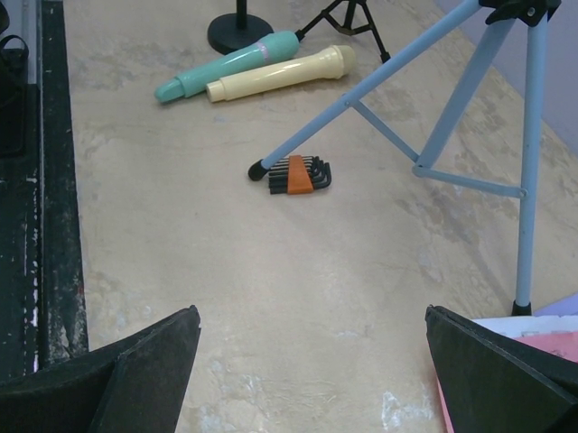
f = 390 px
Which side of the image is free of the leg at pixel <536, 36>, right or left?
Left
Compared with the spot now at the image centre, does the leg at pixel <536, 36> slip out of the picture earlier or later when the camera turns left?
Earlier
